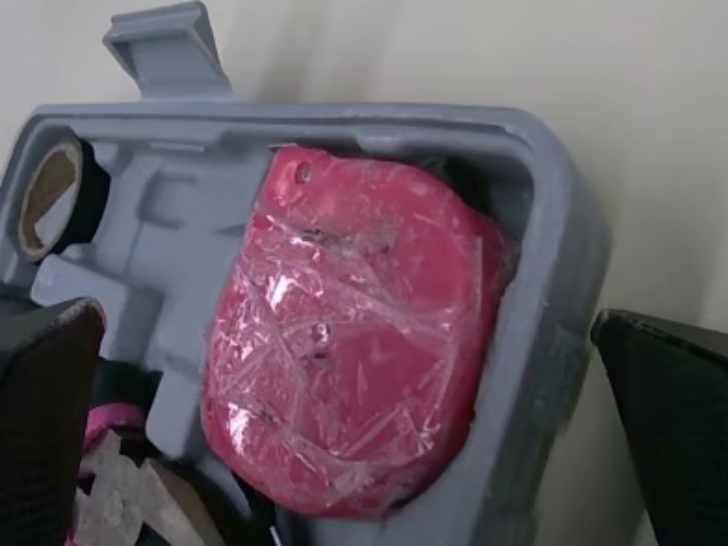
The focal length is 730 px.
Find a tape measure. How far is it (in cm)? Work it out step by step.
Position in the image: (355, 364)
Edge pixels: (306, 515), (395, 162)
Size in the image = sqrt((395 - 306)^2 + (515 - 162)^2) = 364 px
True size ≈ 5.4 cm
Distance from the camera = focal length * true size / size in the image = 730 * 5.4 / 364 = 10.8 cm
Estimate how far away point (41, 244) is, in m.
0.215
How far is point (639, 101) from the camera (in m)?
0.108
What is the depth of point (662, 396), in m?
0.083
